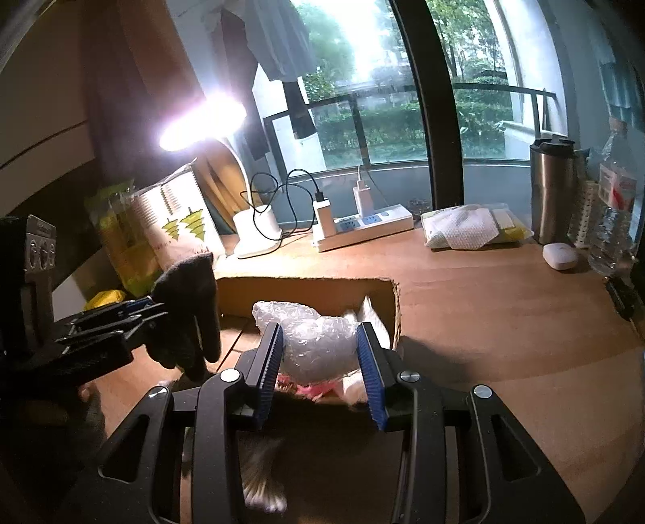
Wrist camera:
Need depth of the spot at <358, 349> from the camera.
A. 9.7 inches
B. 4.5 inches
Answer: B
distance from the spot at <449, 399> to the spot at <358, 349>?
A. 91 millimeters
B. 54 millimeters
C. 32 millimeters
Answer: B
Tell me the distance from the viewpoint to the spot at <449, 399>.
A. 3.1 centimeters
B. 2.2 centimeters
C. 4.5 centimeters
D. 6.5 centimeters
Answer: D
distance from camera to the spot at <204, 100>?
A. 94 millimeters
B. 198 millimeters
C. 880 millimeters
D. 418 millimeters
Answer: D
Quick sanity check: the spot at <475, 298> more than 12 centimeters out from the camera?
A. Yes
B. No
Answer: A
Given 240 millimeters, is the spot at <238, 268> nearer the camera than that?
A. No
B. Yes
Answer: A
